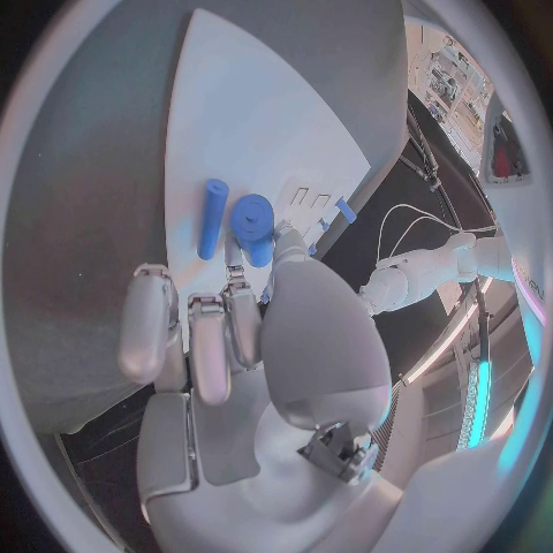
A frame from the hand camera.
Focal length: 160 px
> Find how much deeper point x=392, y=220 is than point x=350, y=116 in this image. A rough figure will do.
That's about 0.46 metres.
> Is the blue cylinder at x=211, y=216 in excess of 0.2 metres from the lens?
no
> What distance separates point x=350, y=116 from the blue cylinder at x=211, y=216? A rough figure will do.
About 0.16 metres apart.
> Report the point-to-point distance between point x=348, y=180 and point x=294, y=169. A rough figure will do.
The distance is about 0.17 metres.
